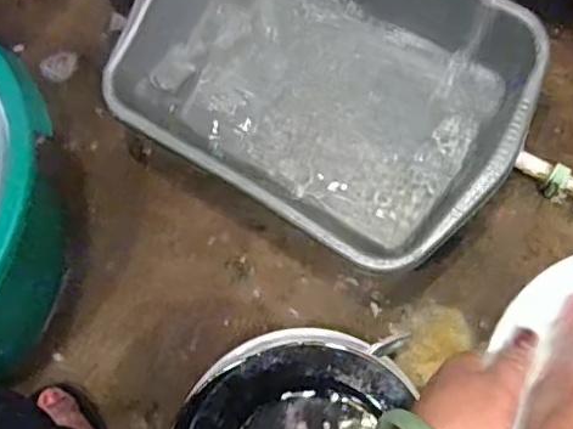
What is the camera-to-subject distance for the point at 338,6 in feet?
2.609

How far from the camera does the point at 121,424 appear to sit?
709mm

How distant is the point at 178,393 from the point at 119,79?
0.331m

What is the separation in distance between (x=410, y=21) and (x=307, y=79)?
142 millimetres

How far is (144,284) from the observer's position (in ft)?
2.490

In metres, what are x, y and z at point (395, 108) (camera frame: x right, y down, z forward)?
(0.121, -0.117, 0.747)

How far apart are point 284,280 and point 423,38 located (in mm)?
321

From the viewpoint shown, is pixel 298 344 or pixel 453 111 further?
pixel 453 111

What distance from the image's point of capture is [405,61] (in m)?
0.754

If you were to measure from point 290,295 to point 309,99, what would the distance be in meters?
0.221

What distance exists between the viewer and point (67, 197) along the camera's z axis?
32.04 inches

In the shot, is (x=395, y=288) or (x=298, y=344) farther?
(x=395, y=288)

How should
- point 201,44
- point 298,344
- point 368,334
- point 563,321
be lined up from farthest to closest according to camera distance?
point 201,44, point 368,334, point 298,344, point 563,321

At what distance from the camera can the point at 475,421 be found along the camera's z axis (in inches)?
15.54

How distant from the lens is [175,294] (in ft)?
2.470

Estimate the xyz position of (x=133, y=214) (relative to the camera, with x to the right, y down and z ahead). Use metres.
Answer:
(-0.173, 0.000, 0.798)

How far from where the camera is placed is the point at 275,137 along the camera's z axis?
29.99 inches

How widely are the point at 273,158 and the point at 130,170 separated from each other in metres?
0.180

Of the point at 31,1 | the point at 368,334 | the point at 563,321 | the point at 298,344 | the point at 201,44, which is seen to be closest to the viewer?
the point at 563,321

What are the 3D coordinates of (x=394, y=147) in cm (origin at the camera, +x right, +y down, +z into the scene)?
(11.9, -7.4, 74.5)

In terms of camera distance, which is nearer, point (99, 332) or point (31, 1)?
point (99, 332)

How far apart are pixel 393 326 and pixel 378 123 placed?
0.222 m

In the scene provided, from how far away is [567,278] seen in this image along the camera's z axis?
0.458 meters
